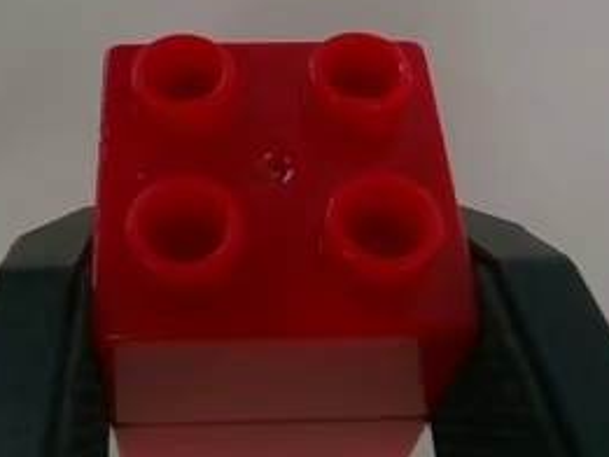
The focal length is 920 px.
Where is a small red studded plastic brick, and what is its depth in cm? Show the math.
Location: (276, 266)
Endpoints: (93, 260), (468, 252)
Size in the image = √((468 - 93)² + (260 - 252)²) = 375 px
True size ≈ 3.1 cm
Depth = focal length · true size / size in the image = 920 · 3.1 / 375 = 7.6 cm
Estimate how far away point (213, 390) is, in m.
0.079
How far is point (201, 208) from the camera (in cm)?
7.6
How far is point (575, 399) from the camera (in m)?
0.063
